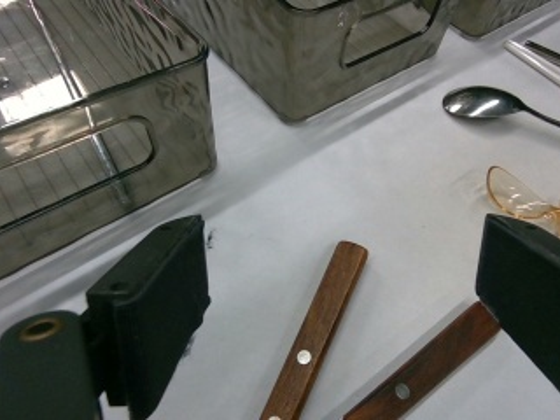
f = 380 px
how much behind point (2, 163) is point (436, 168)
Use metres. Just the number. 0.089
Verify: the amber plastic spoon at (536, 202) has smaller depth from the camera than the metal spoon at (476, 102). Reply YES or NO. YES.
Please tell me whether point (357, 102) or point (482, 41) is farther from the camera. point (482, 41)
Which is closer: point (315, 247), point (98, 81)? point (315, 247)
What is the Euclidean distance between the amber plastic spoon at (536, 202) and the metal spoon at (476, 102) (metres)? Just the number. 0.082
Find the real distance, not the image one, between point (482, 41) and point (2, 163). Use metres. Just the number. 0.336
